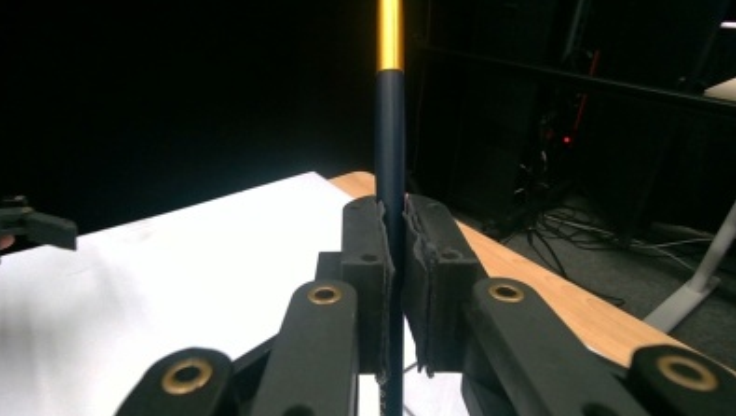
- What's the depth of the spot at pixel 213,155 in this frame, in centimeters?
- 110.8 centimeters
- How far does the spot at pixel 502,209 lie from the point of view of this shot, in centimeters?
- 167.1 centimeters
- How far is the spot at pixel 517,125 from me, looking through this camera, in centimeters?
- 151.0 centimeters
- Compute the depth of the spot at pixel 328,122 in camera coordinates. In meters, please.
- 1.391 meters
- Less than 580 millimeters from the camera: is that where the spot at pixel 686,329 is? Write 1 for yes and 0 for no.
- 0
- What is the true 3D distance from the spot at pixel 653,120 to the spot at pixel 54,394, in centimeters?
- 172.5 centimeters
